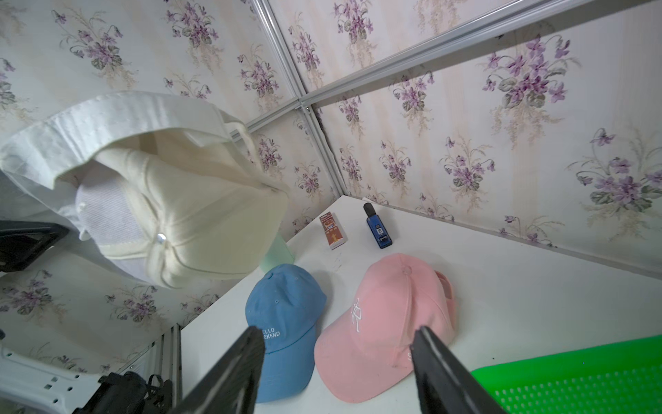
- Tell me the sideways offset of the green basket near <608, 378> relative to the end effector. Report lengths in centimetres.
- My estimate is 27.3 centimetres right.
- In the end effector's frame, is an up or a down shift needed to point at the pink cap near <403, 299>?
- Move the gripper down.
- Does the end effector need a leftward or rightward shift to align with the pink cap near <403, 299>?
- Looks like right.
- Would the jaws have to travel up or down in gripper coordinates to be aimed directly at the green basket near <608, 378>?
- Go down.
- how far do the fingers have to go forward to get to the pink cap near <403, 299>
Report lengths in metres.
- The pink cap near <403, 299> is 0.212 metres ahead.
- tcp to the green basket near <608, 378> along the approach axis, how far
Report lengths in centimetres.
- Close to 7.5 centimetres.
